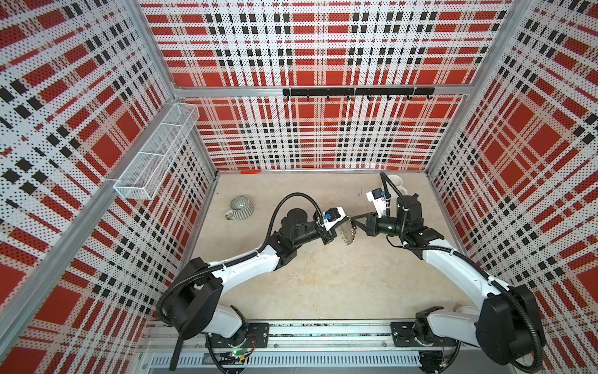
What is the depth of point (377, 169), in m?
1.29
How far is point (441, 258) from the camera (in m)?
0.54
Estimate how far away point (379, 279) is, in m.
0.87
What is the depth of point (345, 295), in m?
0.84
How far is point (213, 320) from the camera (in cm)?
52.4
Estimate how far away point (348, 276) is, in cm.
88.0
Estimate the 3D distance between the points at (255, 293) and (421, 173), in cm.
103.1
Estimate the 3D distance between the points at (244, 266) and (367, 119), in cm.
85.1
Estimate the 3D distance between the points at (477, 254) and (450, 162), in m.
0.44
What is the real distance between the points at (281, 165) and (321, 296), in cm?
73.5
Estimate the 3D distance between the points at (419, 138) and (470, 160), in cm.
25.4
